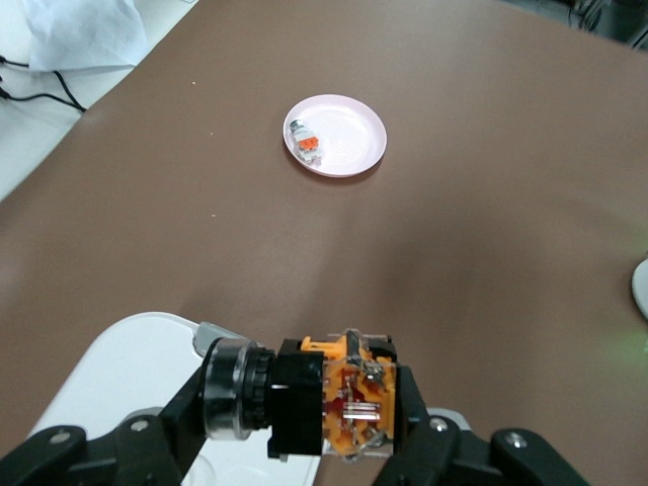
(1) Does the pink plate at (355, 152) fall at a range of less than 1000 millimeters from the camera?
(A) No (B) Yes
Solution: B
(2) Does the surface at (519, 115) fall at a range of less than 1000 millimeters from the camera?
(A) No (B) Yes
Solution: B
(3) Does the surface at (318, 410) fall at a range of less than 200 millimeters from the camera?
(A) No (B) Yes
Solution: B
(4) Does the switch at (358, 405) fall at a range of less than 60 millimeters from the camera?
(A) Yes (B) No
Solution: B
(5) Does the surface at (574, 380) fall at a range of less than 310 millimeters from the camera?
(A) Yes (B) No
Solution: B
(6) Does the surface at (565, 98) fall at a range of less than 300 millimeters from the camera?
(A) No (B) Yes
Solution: A
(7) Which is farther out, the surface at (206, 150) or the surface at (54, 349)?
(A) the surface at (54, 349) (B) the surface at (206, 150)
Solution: B
